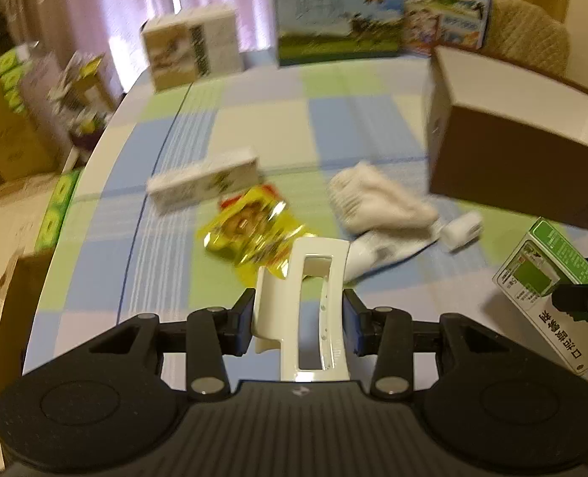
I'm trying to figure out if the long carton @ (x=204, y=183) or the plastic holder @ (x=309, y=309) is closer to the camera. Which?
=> the plastic holder
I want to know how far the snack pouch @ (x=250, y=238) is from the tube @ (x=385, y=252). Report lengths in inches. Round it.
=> 5 in
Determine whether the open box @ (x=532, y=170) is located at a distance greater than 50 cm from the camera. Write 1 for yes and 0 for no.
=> 0
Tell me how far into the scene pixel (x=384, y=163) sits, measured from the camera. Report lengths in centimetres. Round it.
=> 38 cm
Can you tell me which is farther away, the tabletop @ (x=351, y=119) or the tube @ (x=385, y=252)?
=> the tabletop
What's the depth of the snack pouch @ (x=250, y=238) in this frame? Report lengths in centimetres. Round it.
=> 28 cm
